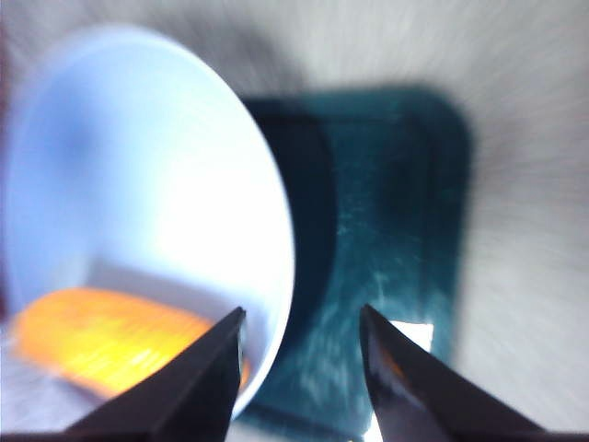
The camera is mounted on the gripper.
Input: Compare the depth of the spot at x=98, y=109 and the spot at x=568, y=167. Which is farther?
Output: The spot at x=98, y=109
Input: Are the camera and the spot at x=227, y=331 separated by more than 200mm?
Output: No
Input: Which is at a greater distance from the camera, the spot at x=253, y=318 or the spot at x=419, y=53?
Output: The spot at x=253, y=318
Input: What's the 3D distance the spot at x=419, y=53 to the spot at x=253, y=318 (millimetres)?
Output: 135mm
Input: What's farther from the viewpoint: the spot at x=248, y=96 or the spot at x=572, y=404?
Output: The spot at x=248, y=96
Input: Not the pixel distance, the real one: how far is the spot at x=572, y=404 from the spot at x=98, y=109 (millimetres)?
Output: 254mm
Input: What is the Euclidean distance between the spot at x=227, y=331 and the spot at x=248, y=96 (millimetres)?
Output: 129mm
